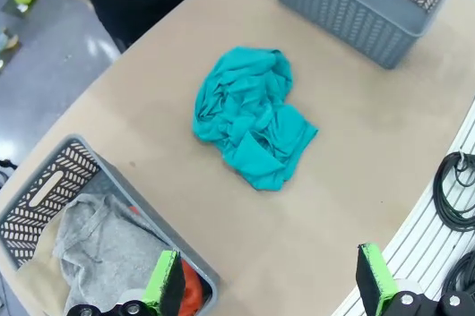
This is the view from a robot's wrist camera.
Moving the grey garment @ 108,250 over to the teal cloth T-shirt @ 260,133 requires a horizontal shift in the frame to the right.
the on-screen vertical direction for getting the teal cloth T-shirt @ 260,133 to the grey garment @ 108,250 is down
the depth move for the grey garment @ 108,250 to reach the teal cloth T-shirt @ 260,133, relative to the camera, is farther
